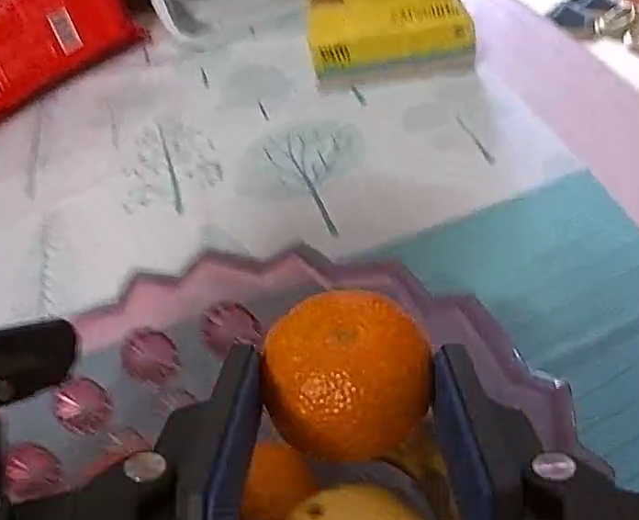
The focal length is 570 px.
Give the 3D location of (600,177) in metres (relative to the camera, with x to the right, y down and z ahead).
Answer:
(0.183, -0.051, 0.330)

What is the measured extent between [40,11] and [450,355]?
578 mm

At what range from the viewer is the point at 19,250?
398 millimetres

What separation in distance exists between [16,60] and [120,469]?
0.570 m

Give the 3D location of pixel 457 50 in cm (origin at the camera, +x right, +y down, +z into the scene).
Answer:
(11.1, -16.7, 41.8)

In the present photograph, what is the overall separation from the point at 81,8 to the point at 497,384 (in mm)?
553

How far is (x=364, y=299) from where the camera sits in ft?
0.389

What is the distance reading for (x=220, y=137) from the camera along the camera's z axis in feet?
1.426

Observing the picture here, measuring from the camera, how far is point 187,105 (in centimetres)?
47.5

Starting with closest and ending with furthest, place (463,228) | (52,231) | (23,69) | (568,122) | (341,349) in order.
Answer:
(341,349), (463,228), (568,122), (52,231), (23,69)

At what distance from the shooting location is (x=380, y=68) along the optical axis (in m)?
0.430

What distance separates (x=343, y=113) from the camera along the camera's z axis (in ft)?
1.384

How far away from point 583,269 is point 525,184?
7.5cm

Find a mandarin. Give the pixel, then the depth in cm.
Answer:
(348, 372), 10.6 cm

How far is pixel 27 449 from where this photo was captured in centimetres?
22.9

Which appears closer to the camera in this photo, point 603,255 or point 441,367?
point 441,367

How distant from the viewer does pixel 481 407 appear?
0.095m

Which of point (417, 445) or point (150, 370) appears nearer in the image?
point (417, 445)
